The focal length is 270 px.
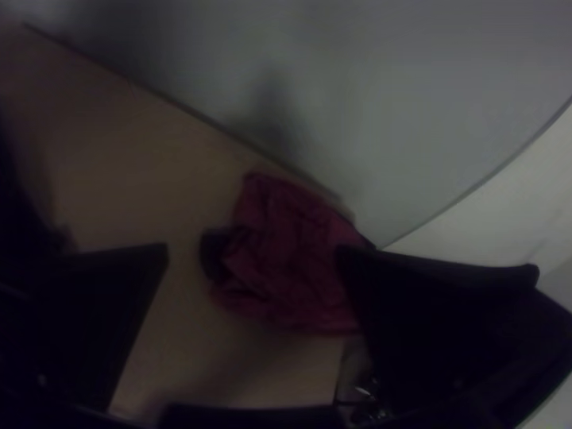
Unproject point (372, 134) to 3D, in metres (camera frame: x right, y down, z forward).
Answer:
(0.216, -0.188, 0.623)

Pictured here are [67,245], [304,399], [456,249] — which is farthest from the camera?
[456,249]

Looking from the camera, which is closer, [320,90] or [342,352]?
[342,352]

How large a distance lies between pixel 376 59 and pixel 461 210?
1.830 feet

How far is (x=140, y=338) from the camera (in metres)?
0.297

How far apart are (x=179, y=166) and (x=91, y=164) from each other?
0.161 metres

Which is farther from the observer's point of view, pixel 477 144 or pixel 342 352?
pixel 477 144

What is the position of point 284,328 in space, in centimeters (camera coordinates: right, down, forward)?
(0.2, 17.0, 38.3)

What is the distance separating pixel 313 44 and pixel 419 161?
1.321 feet

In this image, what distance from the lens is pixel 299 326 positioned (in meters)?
0.384

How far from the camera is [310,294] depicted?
390mm

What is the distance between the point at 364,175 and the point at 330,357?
1.585 ft

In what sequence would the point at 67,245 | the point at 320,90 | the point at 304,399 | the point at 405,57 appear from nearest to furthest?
1. the point at 67,245
2. the point at 304,399
3. the point at 405,57
4. the point at 320,90

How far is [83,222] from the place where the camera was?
318 millimetres

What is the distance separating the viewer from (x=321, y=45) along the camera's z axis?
18.78 inches

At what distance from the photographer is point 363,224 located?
2.940ft

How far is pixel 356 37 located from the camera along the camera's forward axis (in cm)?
44.8

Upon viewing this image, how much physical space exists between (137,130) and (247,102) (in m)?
0.282

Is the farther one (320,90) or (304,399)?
(320,90)

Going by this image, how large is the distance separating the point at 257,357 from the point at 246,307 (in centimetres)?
9.1

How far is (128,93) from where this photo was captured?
46.1cm

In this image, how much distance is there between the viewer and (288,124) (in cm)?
64.7

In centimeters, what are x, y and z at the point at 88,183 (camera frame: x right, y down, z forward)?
(-30.7, -4.1, 34.4)
